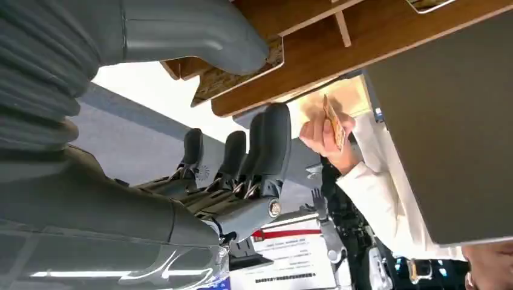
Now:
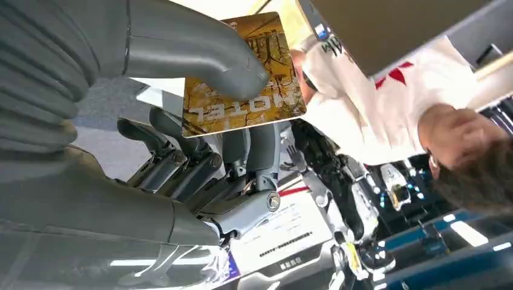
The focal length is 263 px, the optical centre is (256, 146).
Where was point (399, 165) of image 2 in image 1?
hidden
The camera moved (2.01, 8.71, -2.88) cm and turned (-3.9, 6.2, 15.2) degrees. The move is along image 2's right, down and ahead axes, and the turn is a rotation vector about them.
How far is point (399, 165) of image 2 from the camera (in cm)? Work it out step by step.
Same point in image 1: hidden, so can't triangulate
Depth ≈ 395.2 cm
